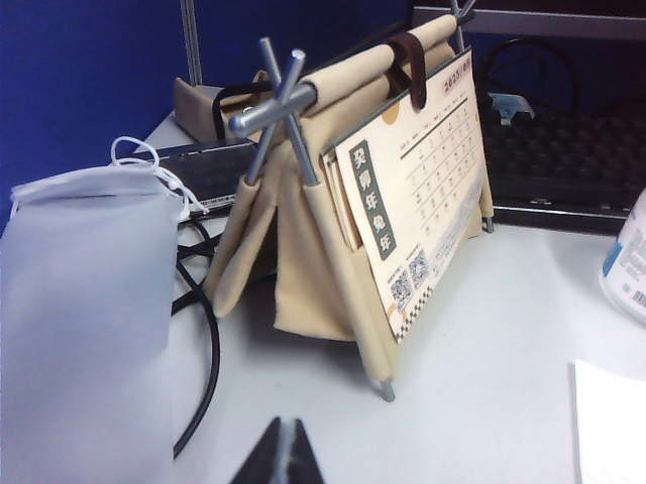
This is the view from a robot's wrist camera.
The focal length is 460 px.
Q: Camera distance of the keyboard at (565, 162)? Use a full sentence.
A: From the lens, the keyboard at (565, 162) is about 38.6cm away.
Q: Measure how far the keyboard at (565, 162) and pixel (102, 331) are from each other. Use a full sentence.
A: The keyboard at (565, 162) and pixel (102, 331) are 36.7cm apart.
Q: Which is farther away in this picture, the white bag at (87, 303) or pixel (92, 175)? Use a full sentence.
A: Of the white bag at (87, 303) and pixel (92, 175), the one with the larger depth is pixel (92, 175).
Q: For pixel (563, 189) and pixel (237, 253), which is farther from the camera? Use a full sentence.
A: For pixel (563, 189) versus pixel (237, 253), the deeper object is pixel (563, 189).
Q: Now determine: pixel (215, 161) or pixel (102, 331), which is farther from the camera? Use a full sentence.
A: Given pixel (215, 161) and pixel (102, 331), the farther one from the lens is pixel (215, 161).
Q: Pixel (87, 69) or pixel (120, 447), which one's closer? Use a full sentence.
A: Weighing pixel (120, 447) against pixel (87, 69) for camera distance, the nearer is pixel (120, 447).
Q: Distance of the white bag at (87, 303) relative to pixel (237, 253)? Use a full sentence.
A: As the crow flies, pixel (237, 253) to the white bag at (87, 303) is 10.8cm.
